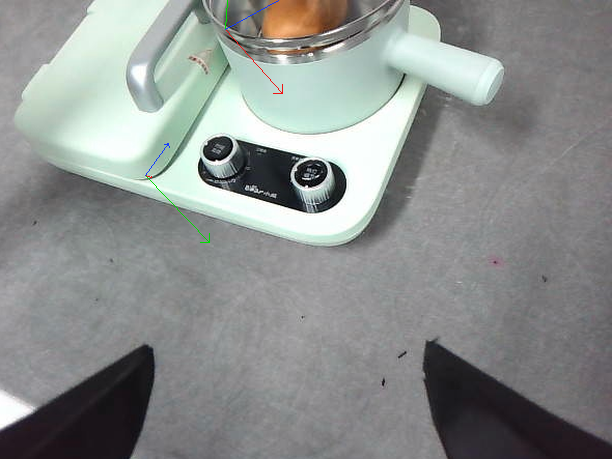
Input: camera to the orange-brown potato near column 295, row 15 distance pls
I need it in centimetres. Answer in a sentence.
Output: The camera depth at the orange-brown potato near column 295, row 15 is 35.6 centimetres.
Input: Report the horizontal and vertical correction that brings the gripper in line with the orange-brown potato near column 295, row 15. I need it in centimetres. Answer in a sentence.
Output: Along its own axes, the gripper should go toward the orange-brown potato near column 295, row 15 by 0.6 centimetres right and 10.7 centimetres up.
